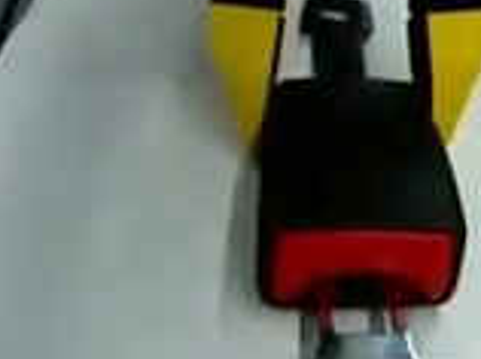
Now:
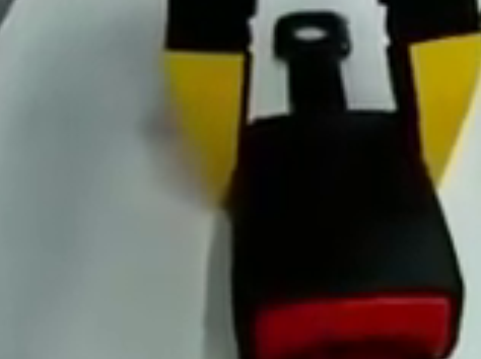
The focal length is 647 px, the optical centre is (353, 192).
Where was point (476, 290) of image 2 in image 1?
[476, 238]
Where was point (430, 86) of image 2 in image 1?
[444, 53]
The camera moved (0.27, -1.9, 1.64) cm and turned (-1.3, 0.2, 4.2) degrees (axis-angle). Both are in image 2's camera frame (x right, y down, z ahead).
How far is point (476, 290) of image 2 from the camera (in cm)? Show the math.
Same point in image 1: (476, 238)
Lens distortion: small
Without the rotation = (476, 238) rotated by (1.3, -0.2, -4.2) degrees = (476, 214)
Shift in y = 214 − 290 = -76 px
Pixels from centre = 214 − 192 = 22 px
Depth = (focal length × move down − pixels from centre × move ahead) ÷ shift = (647 × (-1.9) − 22 × 1.64) ÷ (-76) = (-1229.3 − 36.08) ÷ (-76) = -1265.38 ÷ (-76) = 16.6 cm
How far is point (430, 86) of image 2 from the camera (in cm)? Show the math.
Same point in image 1: (444, 53)
Lens distortion: small
Without the rotation = (444, 53) rotated by (1.3, -0.2, -4.2) degrees = (431, 31)
Shift in y = 31 − 86 = -55 px
Pixels from centre = 31 − 192 = -161 px
Depth = (focal length × move down − pixels from centre × move ahead) ÷ shift = (647 × (-1.9) − (-161) × 1.64) ÷ (-55) = (-1229.3 − (-264.04)) ÷ (-55) = -965.26 ÷ (-55) = 17.6 cm
